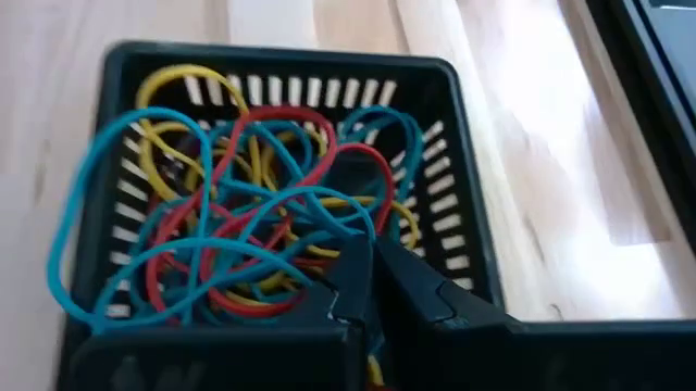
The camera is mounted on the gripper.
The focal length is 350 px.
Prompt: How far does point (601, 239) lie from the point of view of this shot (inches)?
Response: Around 7 in

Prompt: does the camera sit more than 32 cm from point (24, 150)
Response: No

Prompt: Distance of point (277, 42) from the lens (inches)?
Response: Around 7 in

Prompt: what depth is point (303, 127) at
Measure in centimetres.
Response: Around 13 cm

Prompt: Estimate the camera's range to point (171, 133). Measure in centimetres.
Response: Around 12 cm

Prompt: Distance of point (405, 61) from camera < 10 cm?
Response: No

